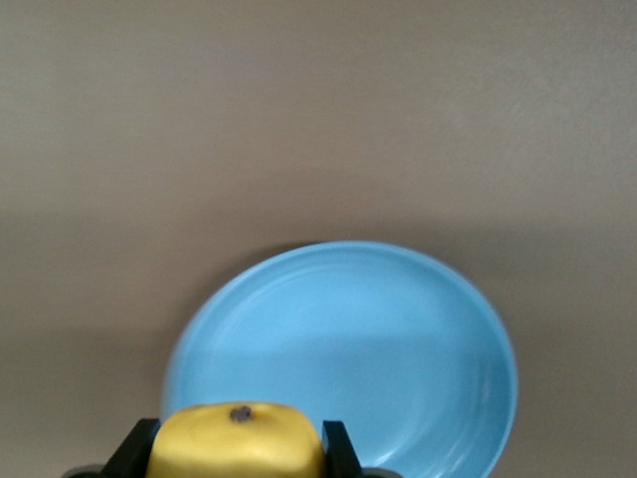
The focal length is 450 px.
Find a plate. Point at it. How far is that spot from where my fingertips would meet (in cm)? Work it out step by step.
Where the fingertips would meet: pixel (243, 441), depth ≈ 16.4 cm
Plate: pixel (366, 335), depth ≈ 26.7 cm
Forward = object depth − fingertip depth = 26.7 − 16.4 = 10.3 cm
Right of the fingertips ≈ 6.7 cm
Down from the fingertips ≈ -2.6 cm
Straight-line distance = √(forward² + right² + down²) = √(10.3² + 6.7² + (-2.6)²) = 12.6 cm
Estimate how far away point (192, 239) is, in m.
0.25
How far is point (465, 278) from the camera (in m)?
0.26
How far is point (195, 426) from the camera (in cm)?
13.3
